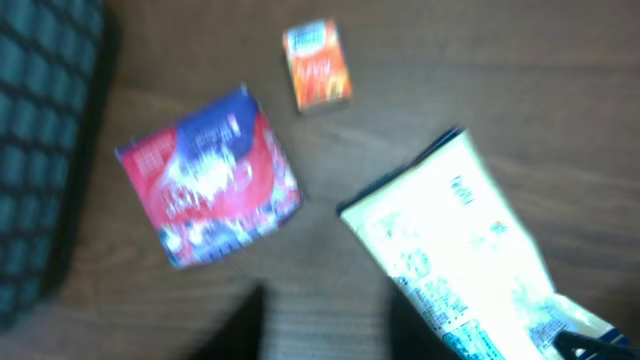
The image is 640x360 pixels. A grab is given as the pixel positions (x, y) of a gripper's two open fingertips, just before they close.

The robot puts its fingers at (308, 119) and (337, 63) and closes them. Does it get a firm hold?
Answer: No

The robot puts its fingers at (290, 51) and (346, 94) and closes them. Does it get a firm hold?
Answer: No

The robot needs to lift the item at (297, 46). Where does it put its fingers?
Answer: [[283, 82], [353, 63]]

